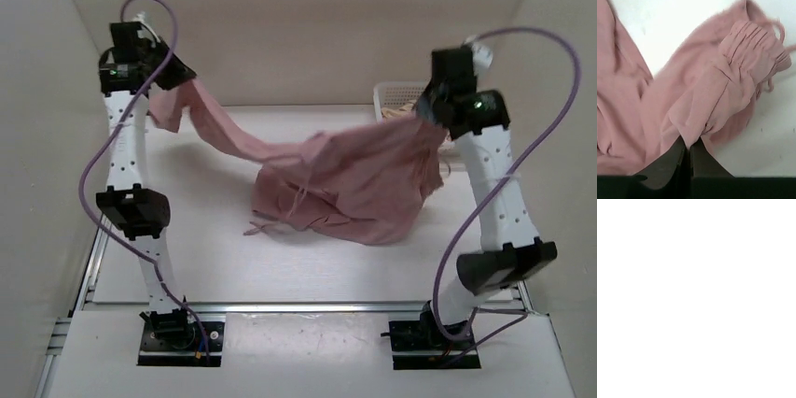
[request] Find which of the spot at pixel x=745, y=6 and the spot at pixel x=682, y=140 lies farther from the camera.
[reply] Farther: the spot at pixel x=745, y=6
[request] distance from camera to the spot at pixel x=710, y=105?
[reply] The camera is 5.3 in from the spot at pixel x=710, y=105.
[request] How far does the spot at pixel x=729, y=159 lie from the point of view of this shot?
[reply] Looks like 14.8 in.
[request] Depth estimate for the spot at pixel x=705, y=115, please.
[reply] 5.2 in from the camera.
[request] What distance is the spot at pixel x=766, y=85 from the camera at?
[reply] It's roughly 14.0 in from the lens.
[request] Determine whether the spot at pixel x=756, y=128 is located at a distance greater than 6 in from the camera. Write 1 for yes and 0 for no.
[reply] 1
